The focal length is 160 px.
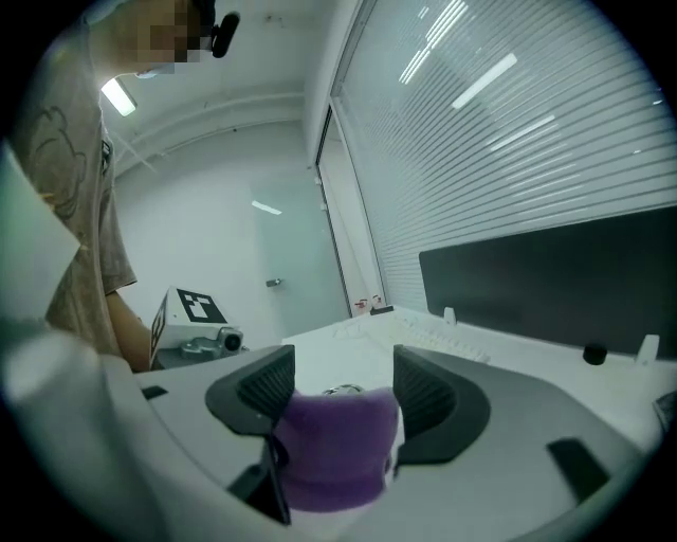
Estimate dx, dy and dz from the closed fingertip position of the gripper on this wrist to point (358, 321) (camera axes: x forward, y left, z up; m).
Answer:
(0.624, -0.085, -0.192)

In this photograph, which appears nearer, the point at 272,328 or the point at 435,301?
the point at 435,301

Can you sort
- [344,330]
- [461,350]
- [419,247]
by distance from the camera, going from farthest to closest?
[344,330], [419,247], [461,350]

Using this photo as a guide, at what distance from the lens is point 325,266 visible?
1.848 meters

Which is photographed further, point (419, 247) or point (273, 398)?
point (419, 247)

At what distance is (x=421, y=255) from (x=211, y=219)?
226.9 cm

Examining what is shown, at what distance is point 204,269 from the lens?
5.250 feet

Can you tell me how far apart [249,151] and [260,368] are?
8.690 ft

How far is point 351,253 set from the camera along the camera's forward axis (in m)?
2.149

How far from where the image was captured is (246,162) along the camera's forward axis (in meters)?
1.716

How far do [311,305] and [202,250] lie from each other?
1.522 m

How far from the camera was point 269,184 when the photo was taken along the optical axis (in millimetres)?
1764

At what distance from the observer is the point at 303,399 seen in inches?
2.93

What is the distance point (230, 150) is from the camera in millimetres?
1672

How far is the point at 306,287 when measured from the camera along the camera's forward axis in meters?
1.820

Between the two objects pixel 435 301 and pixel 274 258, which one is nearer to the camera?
pixel 435 301

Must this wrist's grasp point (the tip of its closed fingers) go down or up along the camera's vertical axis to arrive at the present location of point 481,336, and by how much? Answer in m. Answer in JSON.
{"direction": "down", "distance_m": 0.128}

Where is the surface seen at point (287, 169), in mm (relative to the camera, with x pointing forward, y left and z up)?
(1806, 698, 1277)

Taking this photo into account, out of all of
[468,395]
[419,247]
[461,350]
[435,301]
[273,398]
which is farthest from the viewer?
[419,247]

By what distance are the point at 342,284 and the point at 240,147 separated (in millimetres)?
2361

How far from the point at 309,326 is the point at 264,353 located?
1890mm

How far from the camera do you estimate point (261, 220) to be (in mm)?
1745

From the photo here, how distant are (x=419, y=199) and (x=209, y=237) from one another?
7.192 feet

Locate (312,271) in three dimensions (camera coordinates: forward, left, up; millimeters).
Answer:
(1830, 335, -25)

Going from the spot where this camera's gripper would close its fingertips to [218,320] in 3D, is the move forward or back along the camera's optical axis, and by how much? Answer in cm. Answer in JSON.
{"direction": "forward", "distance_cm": 4.0}

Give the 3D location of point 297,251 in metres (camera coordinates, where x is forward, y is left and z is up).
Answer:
(1.808, 0.507, 0.208)

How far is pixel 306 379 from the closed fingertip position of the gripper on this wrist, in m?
0.372
